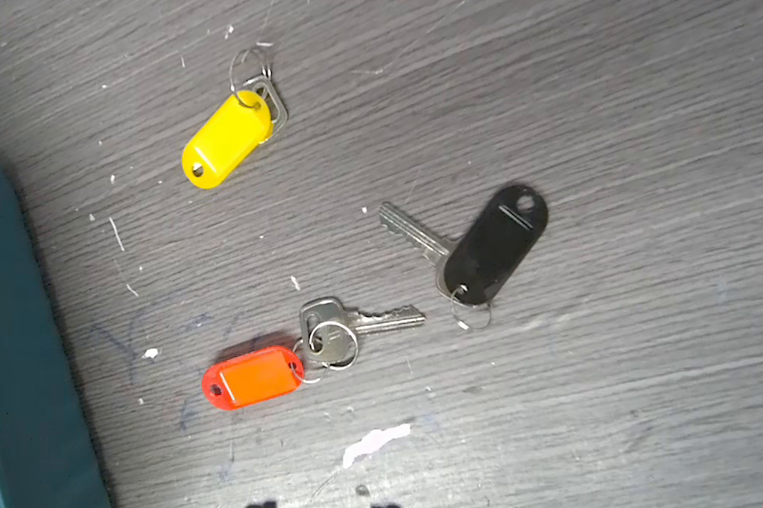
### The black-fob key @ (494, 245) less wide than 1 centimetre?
nope

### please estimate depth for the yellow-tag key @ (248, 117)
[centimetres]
22.3 centimetres.

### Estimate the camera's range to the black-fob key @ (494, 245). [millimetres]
202 millimetres or so.

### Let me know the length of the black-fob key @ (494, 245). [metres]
0.050 metres, roughly.

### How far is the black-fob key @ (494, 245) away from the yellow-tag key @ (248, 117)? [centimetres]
It comes to 11.4 centimetres.

